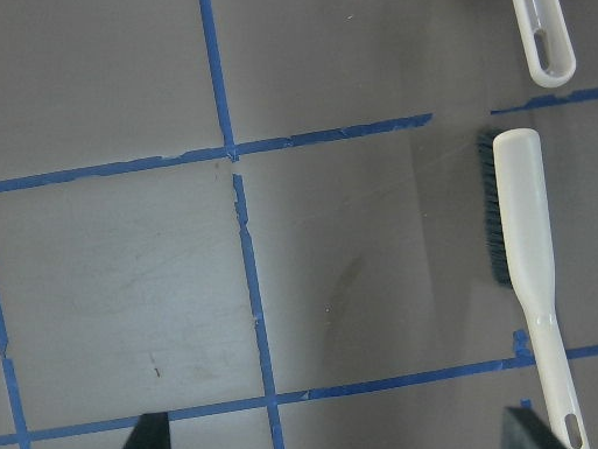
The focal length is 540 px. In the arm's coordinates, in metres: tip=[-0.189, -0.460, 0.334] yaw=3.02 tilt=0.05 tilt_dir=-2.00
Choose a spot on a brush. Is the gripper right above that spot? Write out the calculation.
Brush: pixel (518, 227)
Going straight down, the gripper lands at: (300, 269)
Gap right in the picture ≈ 0.177 m
Gap up in the picture ≈ 0.040 m
Picture right, in the arm's axes = (cos(yaw), sin(yaw)) = (cos(3.02), sin(3.02)) = (-0.993, 0.121)
Picture up, in the arm's axes = (-sin(yaw), cos(yaw)) = (-0.121, -0.993)
Move = gap right * picture right + gap up * picture up = 0.177 * (-0.993, 0.121) + 0.040 * (-0.121, -0.993) = (-0.181, -0.018) m
Goal = tip + move = (-0.189, -0.460) + (-0.181, -0.018) = (-0.370, -0.478) m
Distance to move = sqrt((-0.181)^2 + (-0.018)^2) = 0.182 m
Lined up (within 0.02 m)? 0.182 >= 0.02, so no
